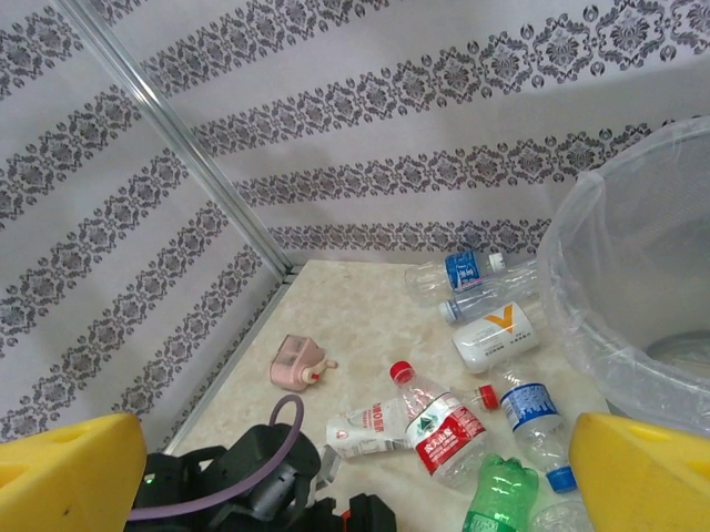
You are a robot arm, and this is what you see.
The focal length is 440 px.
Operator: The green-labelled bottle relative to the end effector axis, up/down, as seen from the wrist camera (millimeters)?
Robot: 333 down
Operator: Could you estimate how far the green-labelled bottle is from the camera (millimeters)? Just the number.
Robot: 451
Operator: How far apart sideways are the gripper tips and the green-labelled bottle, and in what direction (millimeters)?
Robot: 158 to the right
